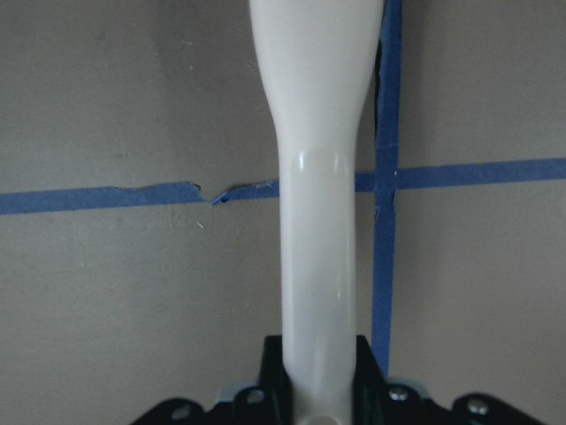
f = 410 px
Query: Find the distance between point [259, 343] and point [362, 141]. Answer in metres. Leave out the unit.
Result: 0.117
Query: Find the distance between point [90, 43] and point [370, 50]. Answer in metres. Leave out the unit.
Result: 0.112
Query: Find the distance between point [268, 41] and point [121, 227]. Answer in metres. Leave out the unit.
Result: 0.116
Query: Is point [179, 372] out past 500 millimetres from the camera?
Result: no
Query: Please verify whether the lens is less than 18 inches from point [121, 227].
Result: yes
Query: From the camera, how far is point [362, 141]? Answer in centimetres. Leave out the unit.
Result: 17.6
